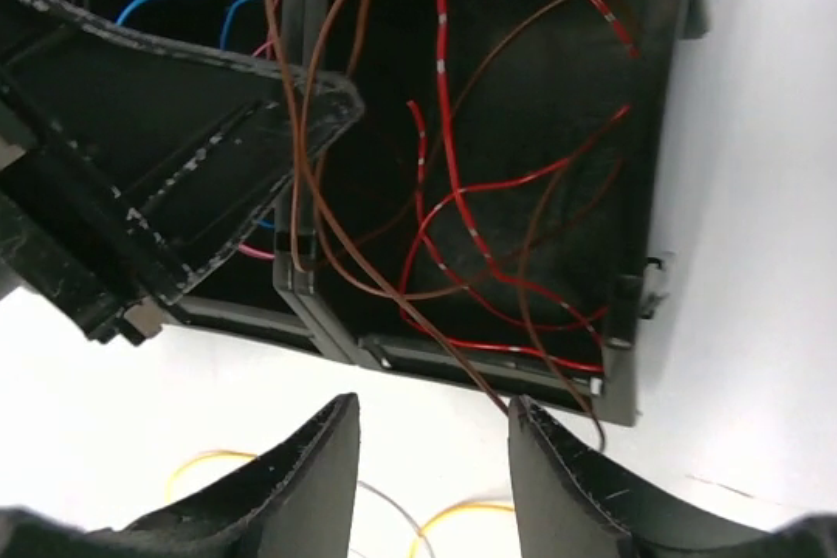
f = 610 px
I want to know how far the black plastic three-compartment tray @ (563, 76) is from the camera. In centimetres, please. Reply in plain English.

Roughly 24.1 cm.

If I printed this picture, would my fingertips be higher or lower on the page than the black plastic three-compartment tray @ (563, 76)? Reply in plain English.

In the picture, the fingertips appear lower than the black plastic three-compartment tray @ (563, 76).

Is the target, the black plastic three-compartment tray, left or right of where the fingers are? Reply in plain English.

Right, I think.

